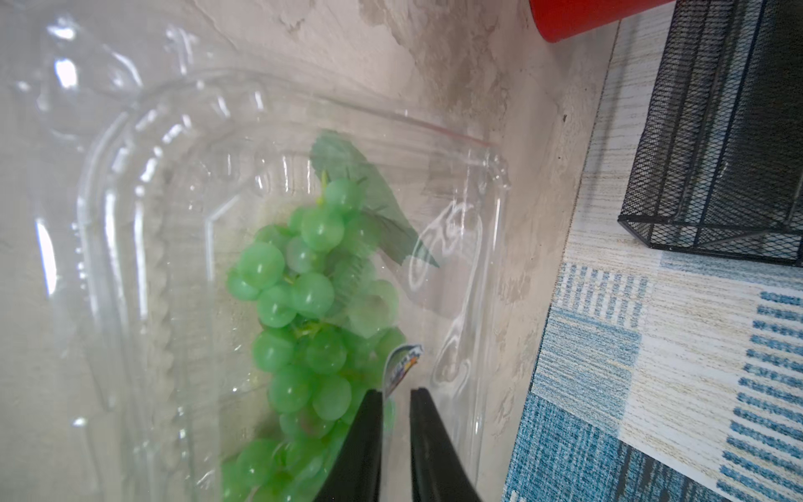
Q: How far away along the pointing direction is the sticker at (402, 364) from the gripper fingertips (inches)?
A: 0.7 in
